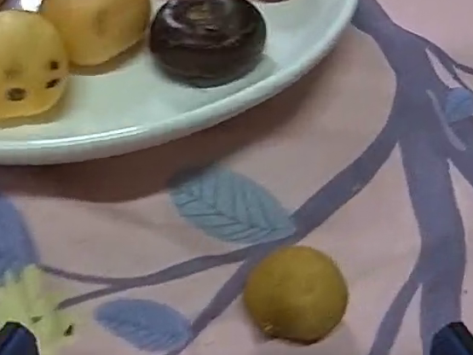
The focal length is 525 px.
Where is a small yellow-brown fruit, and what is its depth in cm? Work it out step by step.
Location: (294, 295)
Endpoints: (257, 328), (337, 264)
Apparent size = √((337 − 257)² + (328 − 264)²) = 102 px
Actual size ≈ 2.9 cm
Distance = focal length × actual size ÷ apparent size = 525 × 2.9 ÷ 102 = 14.9 cm
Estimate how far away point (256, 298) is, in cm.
14.2
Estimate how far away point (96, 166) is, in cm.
17.6
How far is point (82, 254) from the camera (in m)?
0.158
